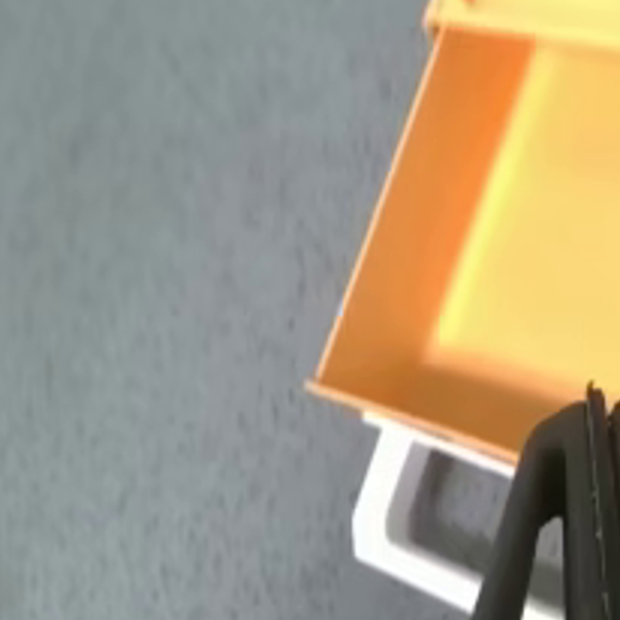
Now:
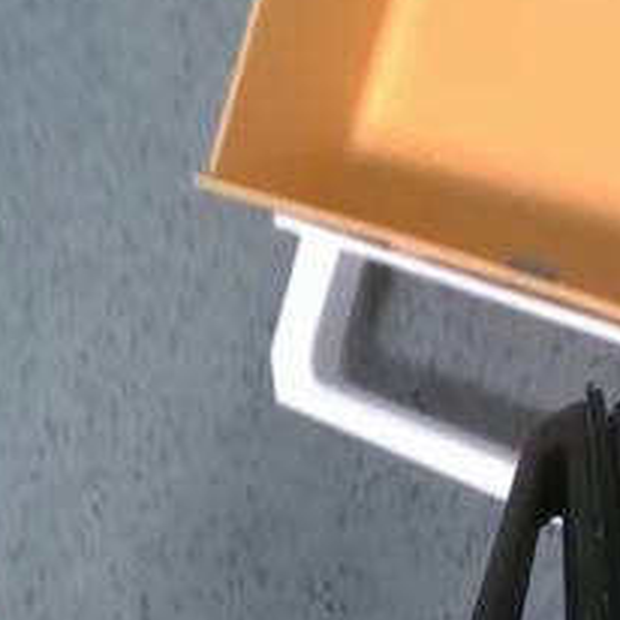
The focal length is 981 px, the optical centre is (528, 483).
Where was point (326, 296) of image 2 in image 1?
[400, 475]
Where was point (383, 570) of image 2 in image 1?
out of view
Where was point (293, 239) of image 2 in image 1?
[376, 431]
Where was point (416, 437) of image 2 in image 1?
[464, 589]
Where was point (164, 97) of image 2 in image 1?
[280, 314]
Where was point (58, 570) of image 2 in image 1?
out of view
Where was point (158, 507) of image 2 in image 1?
out of view
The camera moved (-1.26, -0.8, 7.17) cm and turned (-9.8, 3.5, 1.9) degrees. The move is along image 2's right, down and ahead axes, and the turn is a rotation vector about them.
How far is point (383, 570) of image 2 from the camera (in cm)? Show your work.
Match in image 1: out of view, so can't triangulate
Depth ~ 33.5 cm
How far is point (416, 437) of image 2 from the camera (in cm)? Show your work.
Match in image 1: (464, 589)
Lens distortion: small
Without the rotation = (464, 589) rotated by (9.8, -3.5, -1.9) degrees = (405, 424)
Parallax in y = 424 - 437 = -13 px
Pixels from centre = 424 - 483 = -59 px
Depth = (focal length * move down - pixels from centre * move ahead) / parallax = (981 * (-0.8) - (-59) * 7.17) / (-13) = (-784.8 - (-423.03)) / (-13) = -361.77 / (-13) = 27.8 cm
